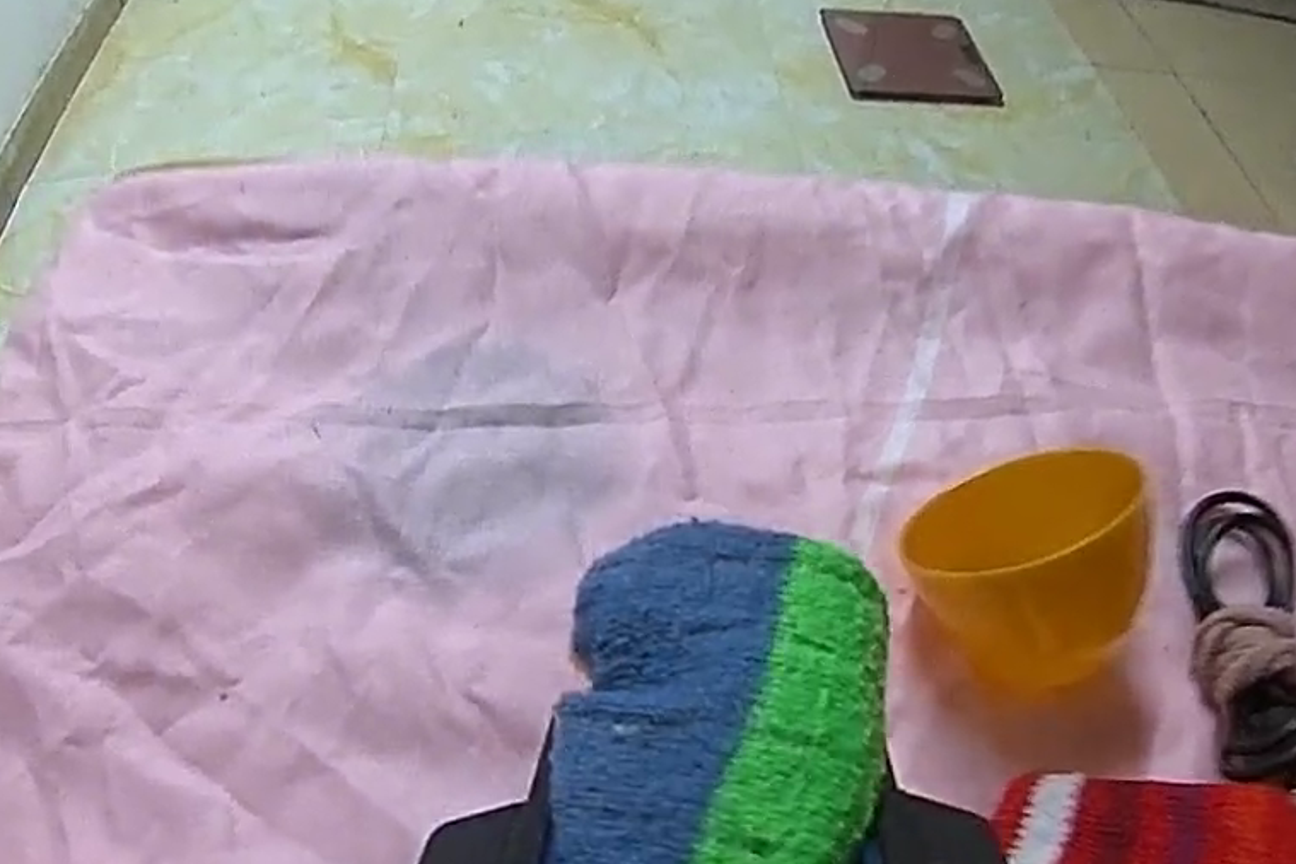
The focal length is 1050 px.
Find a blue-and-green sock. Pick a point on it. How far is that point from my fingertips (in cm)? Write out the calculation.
Where the fingertips would meet: pixel (707, 748), depth ~ 13.1 cm
Blue-and-green sock: pixel (729, 796), depth ~ 9.1 cm
Ahead = object depth - fingertip depth = 9.1 - 13.1 = -4.0 cm
Right of the fingertips ~ 0.2 cm
Down from the fingertips ~ -0.6 cm
Total distance = sqrt(ahead**2 + right**2 + down**2) = sqrt((-4.0)**2 + 0.2**2 + (-0.6)**2) = 4.0 cm
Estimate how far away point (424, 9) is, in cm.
162.7
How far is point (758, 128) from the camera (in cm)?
147.5
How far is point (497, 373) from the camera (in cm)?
20.0
